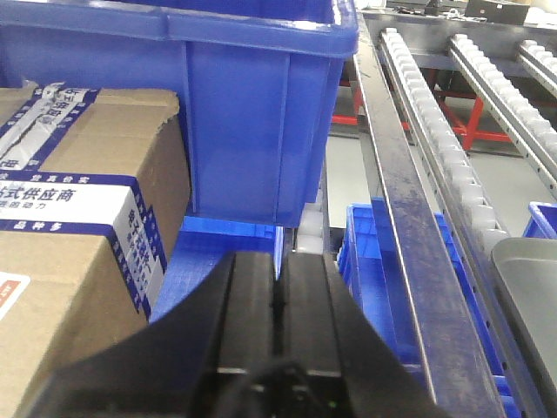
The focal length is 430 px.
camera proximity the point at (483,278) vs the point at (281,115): The point at (281,115).
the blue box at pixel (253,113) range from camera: 30.2cm.
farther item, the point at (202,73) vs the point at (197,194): The point at (197,194).
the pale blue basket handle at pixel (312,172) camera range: No pale blue basket handle in view.
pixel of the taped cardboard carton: (86,170)
